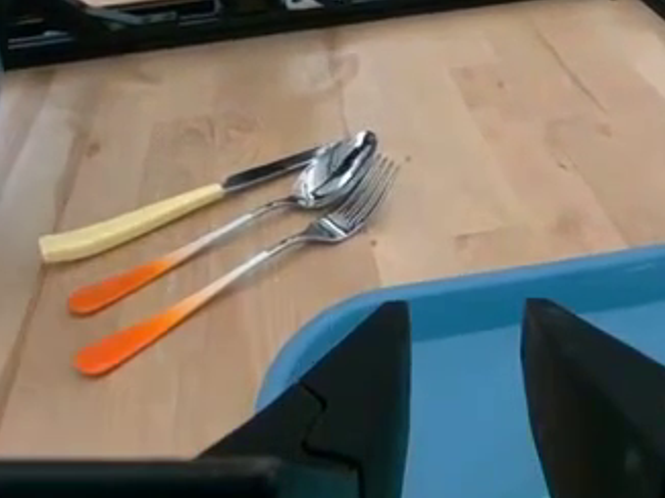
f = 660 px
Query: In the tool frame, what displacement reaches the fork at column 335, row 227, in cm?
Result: left 4.7 centimeters, down 8.7 centimeters, forward 25.7 centimeters
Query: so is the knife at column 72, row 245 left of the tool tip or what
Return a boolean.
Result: true
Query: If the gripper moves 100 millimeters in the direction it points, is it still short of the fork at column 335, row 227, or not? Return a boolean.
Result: true
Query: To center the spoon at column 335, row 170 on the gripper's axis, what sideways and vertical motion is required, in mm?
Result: left 49 millimeters, down 62 millimeters
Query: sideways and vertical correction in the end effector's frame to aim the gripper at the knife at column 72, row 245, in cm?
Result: left 19.6 centimeters, down 9.5 centimeters
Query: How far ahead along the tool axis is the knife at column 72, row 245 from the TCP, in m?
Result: 0.248 meters
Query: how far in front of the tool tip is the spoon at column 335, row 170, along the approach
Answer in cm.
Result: 28.8 centimeters
